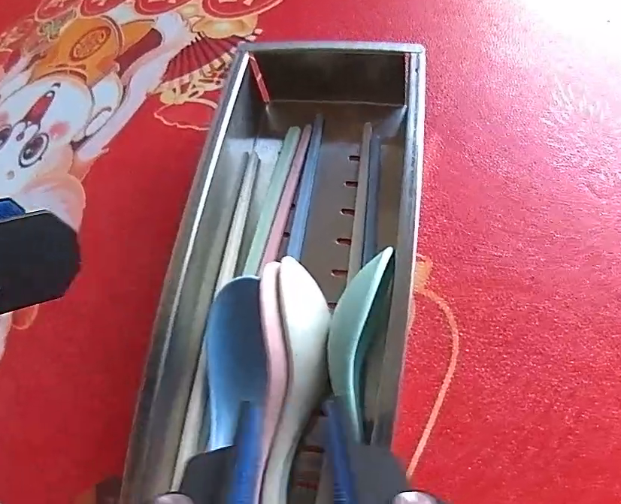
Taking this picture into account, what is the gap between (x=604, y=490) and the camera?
0.156 meters

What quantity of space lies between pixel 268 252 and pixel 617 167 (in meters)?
0.199

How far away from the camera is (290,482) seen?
17.2cm

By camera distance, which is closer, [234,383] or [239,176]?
[234,383]

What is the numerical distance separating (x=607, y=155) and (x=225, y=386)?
23.5 cm

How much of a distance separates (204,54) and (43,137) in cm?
13.1

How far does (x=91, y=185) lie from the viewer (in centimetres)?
26.3

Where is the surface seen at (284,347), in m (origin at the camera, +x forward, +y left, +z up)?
(0.170, 0.010, -0.035)

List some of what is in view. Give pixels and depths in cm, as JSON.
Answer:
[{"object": "white spoon", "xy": [298, 320], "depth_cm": 17.3}, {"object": "green spoon", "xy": [362, 312], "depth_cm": 16.2}]

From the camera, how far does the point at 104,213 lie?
0.252 m

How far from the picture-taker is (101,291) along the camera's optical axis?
0.762ft

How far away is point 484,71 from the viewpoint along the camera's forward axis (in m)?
0.254

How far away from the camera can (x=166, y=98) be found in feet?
0.925

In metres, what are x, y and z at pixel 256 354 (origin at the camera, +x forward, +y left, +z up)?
(0.181, 0.021, -0.041)

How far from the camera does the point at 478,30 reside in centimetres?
27.0

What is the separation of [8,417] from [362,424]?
0.200 m

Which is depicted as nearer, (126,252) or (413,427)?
(413,427)

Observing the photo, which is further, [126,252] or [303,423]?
[126,252]
